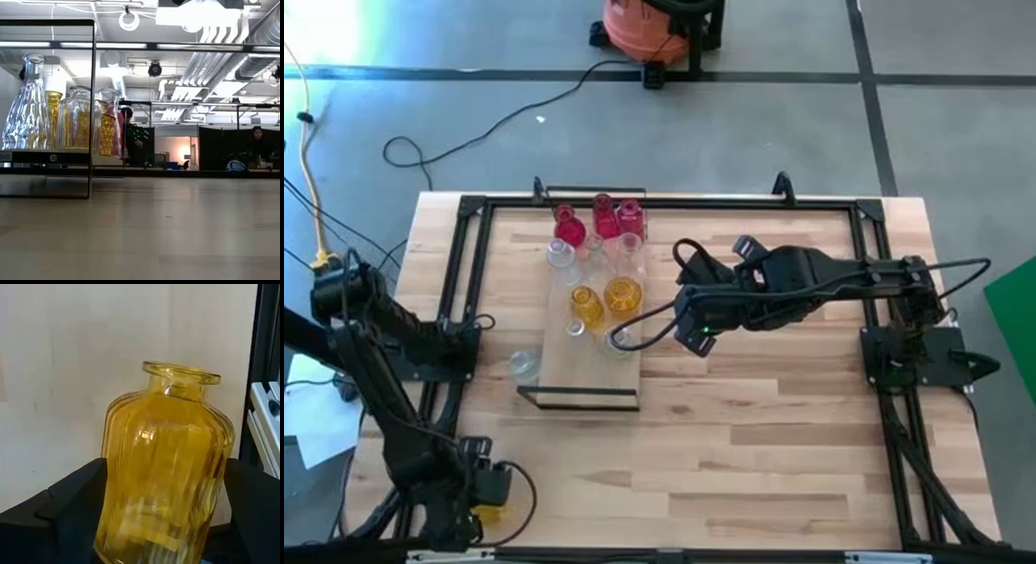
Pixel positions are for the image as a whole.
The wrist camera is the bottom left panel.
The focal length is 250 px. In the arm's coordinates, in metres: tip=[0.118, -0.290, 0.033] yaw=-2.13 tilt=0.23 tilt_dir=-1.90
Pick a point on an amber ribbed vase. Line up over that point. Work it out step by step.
Amber ribbed vase: pixel (163, 455)
Going straight down, the gripper lands at: (169, 470)
Gap right in the image ≈ -0.006 m
Gap up in the image ≈ 0.011 m
Image right, in the arm's axes = (cos(yaw), sin(yaw)) = (cos(-2.13), sin(-2.13)) = (-0.531, -0.848)
Image up, in the arm's axes = (-sin(yaw), cos(yaw)) = (0.848, -0.531)
Move = gap right * image right + gap up * image up = -0.006 * (-0.531, -0.848) + 0.011 * (0.848, -0.531) = (0.013, -0.001) m
Goal = tip + move = (0.118, -0.290) + (0.013, -0.001) = (0.131, -0.291) m
Length of the move = sqrt(0.013^2 + (-0.001)^2) = 0.013 m
Lined up before the move (within 0.02 m)? 0.013 < 0.02, so yes
